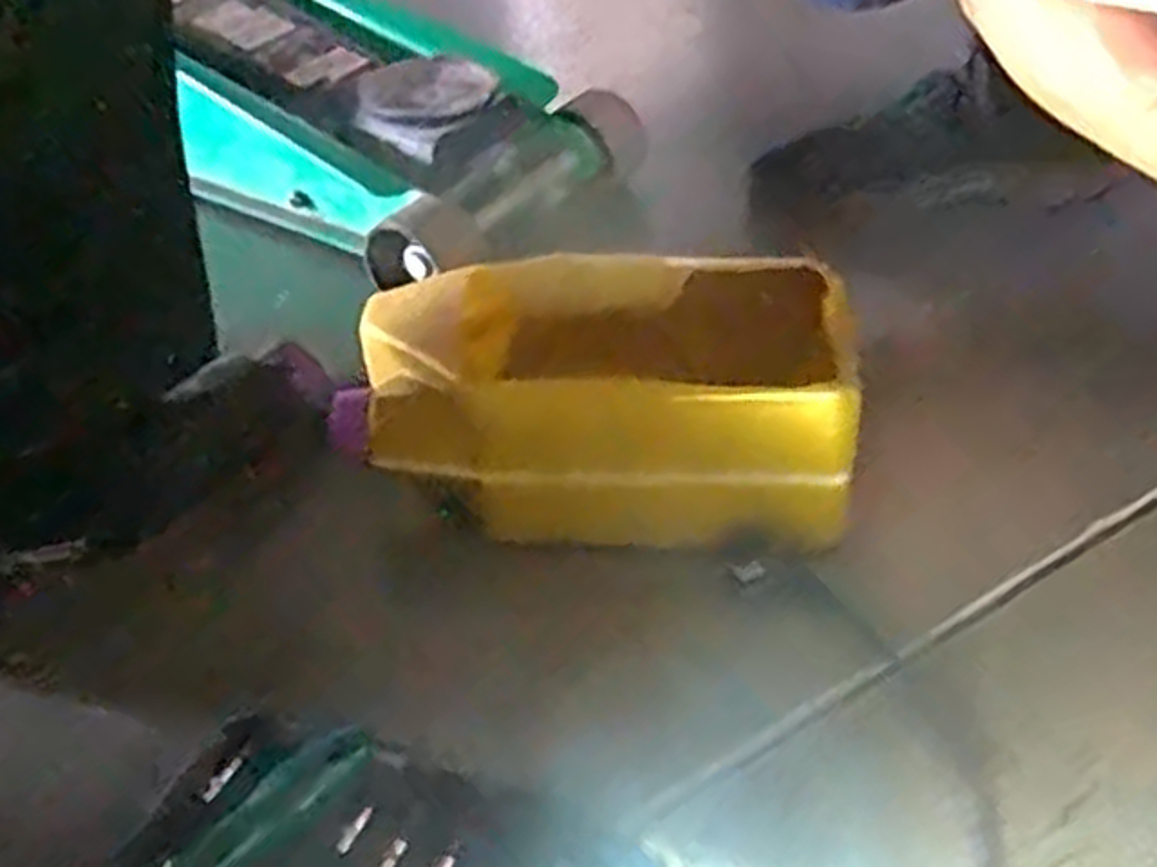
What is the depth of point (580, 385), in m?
0.637
